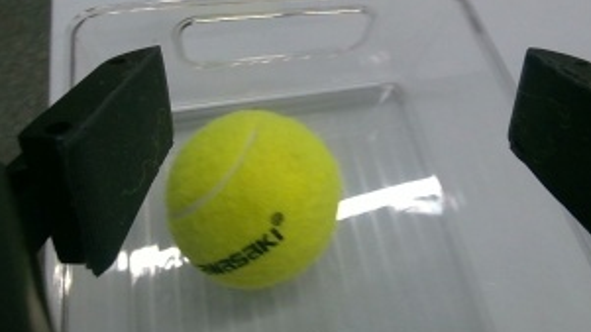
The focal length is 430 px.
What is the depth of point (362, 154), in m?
0.220
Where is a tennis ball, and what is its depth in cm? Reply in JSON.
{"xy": [254, 171], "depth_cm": 12.9}
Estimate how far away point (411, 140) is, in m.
0.229
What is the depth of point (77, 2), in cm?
24.6
